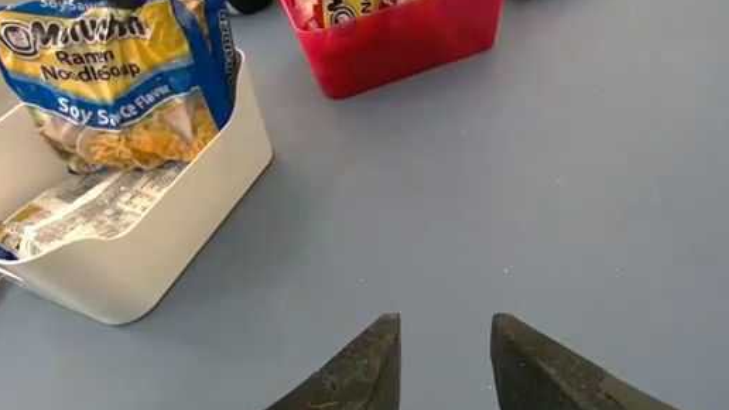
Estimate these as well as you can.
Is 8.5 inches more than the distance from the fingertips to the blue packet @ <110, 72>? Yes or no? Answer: No
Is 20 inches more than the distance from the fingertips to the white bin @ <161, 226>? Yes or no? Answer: Yes
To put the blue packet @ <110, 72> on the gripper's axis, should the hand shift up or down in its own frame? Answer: Up
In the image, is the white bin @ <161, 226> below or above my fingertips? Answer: Above
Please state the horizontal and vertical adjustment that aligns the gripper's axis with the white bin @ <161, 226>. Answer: 6.2 inches left, then 0.9 inches down
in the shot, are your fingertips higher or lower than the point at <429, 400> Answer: Higher
